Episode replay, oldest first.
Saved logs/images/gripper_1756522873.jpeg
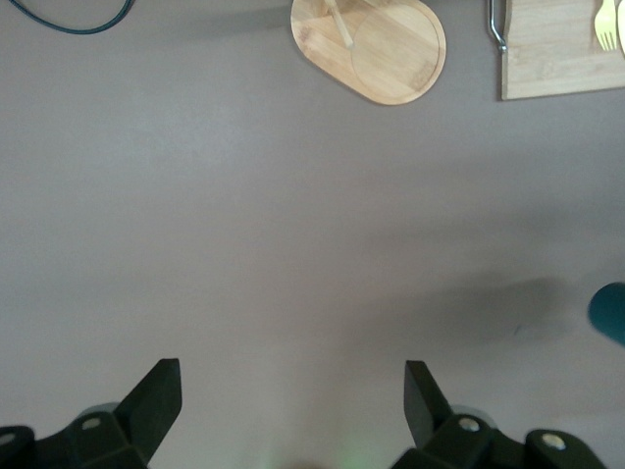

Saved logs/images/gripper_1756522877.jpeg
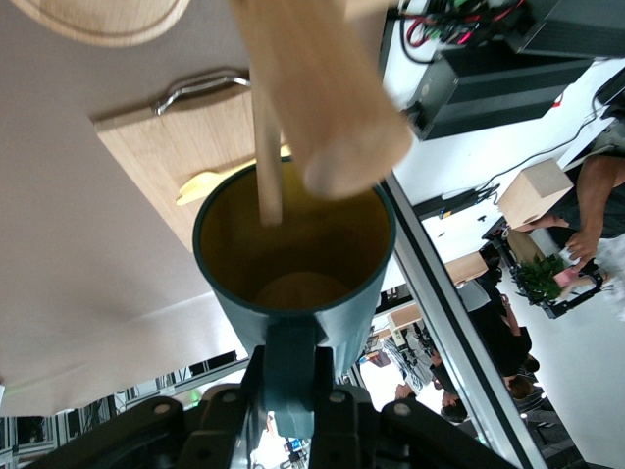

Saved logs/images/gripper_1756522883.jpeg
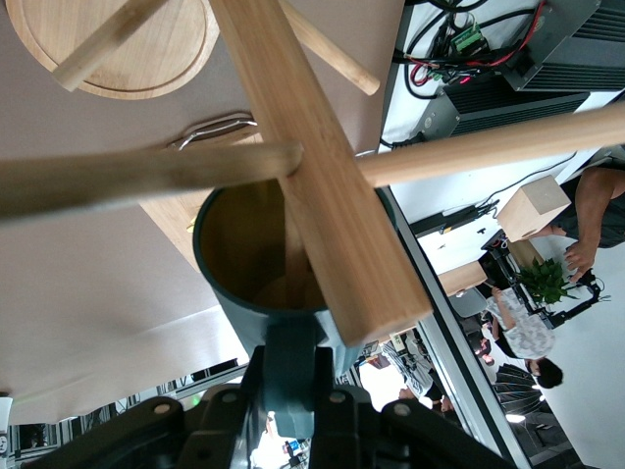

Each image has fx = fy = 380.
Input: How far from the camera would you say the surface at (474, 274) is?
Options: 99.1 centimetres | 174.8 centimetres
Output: 174.8 centimetres
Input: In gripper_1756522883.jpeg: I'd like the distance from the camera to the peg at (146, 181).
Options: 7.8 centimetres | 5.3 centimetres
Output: 7.8 centimetres
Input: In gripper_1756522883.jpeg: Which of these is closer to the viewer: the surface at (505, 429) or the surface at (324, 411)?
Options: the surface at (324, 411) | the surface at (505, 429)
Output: the surface at (324, 411)
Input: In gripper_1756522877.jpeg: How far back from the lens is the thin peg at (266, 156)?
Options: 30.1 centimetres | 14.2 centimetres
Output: 14.2 centimetres
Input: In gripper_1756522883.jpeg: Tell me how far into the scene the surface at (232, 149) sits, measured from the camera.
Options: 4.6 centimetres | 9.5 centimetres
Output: 9.5 centimetres
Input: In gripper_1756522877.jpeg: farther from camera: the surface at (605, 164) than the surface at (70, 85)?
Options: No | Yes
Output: Yes
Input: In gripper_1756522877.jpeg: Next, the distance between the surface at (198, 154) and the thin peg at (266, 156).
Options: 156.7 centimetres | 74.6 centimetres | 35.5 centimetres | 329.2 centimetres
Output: 35.5 centimetres
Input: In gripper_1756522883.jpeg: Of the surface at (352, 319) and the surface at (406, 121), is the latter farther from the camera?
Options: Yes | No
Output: Yes
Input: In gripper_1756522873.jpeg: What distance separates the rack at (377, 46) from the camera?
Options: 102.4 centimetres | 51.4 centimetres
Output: 51.4 centimetres
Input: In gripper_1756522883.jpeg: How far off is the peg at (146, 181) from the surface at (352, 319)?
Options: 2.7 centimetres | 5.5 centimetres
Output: 5.5 centimetres
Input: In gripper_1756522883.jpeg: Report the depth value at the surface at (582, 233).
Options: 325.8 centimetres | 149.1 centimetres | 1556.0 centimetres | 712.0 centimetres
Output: 149.1 centimetres
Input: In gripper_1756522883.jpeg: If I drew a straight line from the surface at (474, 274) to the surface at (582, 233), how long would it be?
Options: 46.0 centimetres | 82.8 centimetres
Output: 46.0 centimetres
